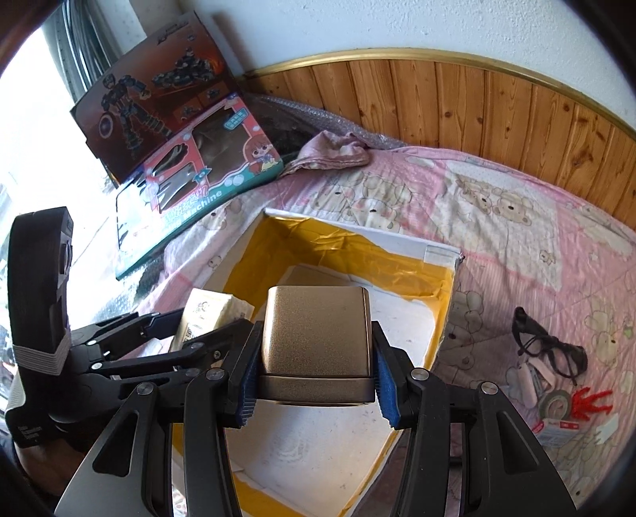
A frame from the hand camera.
Given the bronze metal box at pixel (315, 350) and pixel (293, 184), the farther one from the lens is pixel (293, 184).
Looking through the camera, the tissue pack at pixel (210, 314) is about six inches away.
Relative to the camera, the wooden wall panel at pixel (477, 103) sits at a depth of twelve inches.
Between pixel (369, 246) and pixel (165, 215), the one that comes first in depth is pixel (369, 246).
Pixel (143, 204) has a depth from the camera of nineteen inches.
In the comparison between pixel (171, 208) and pixel (287, 221), the closer to the camera is pixel (287, 221).
